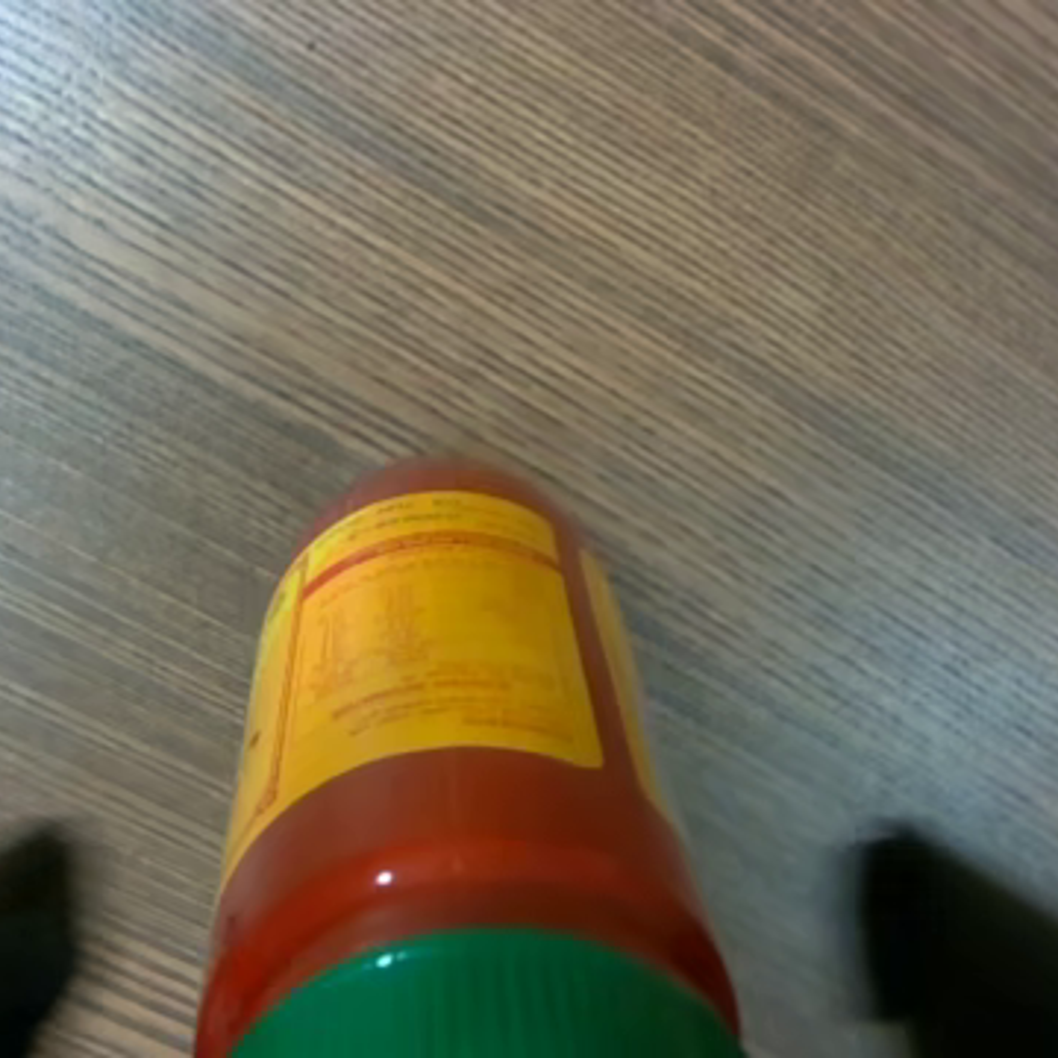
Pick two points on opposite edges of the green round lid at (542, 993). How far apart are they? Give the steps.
True size ≈ 3.7 cm
Edge pixels: (289, 993), (695, 993)
Size in pixels = 695 − 289 = 406 px
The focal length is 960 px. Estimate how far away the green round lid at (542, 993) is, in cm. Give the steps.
Depth = focal length × true size / size in pixels = 960 × 3.7 / 406 = 8.7 cm
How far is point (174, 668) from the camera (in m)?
0.208
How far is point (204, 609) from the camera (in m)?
0.205
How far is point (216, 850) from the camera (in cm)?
21.8
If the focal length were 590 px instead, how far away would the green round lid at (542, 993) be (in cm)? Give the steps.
Depth = focal length × true size / size in pixels = 590 × 3.7 / 406 = 5.4 cm
